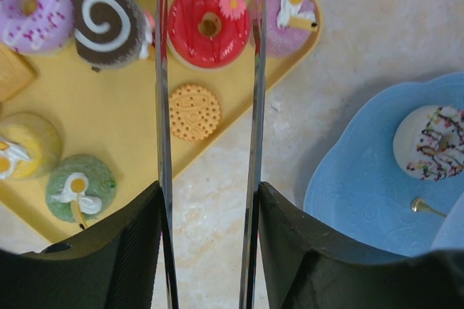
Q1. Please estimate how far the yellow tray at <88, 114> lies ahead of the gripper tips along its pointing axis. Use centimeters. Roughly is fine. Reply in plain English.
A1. Estimated 11 centimetres.

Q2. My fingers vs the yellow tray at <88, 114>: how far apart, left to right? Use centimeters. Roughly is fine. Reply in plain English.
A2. 10 centimetres to the left or so.

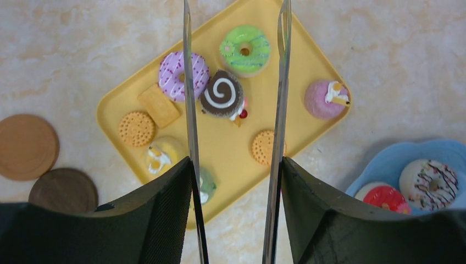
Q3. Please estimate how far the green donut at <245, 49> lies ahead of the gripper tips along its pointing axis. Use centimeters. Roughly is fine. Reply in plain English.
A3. Estimated 20 centimetres.

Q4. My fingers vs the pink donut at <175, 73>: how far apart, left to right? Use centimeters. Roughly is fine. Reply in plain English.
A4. 8 centimetres to the left or so.

